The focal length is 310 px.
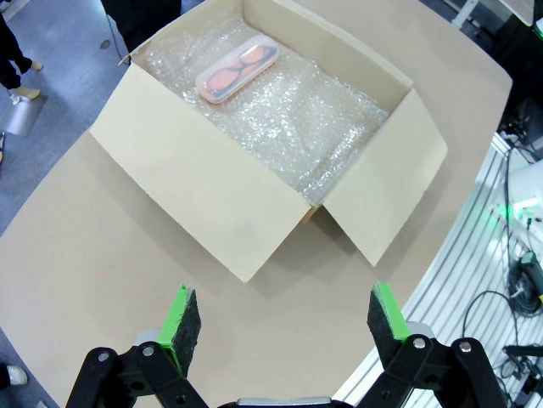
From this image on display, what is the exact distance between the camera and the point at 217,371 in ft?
1.29

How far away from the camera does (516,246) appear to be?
2.050 feet

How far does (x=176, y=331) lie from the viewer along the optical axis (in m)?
0.10

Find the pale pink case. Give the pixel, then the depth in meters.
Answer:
(237, 70), 0.481 meters

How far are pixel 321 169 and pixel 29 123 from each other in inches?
74.36

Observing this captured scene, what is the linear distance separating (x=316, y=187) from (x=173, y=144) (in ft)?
0.70

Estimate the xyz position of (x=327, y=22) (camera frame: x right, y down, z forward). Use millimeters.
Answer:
(93, -309, 442)

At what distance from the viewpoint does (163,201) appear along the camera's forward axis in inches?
15.47

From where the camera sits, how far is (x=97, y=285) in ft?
1.34

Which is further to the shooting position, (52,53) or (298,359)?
(52,53)

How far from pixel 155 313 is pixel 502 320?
2.540ft

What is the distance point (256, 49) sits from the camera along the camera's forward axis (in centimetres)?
49.8

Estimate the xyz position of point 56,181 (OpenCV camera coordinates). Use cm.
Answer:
(-37.3, -4.7, 44.2)

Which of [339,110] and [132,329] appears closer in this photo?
[132,329]

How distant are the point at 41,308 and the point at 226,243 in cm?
34.4

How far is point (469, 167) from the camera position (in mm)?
507

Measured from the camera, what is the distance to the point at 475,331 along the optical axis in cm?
56.6

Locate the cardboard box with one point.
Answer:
(194,186)

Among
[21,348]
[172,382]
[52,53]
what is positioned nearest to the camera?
[172,382]
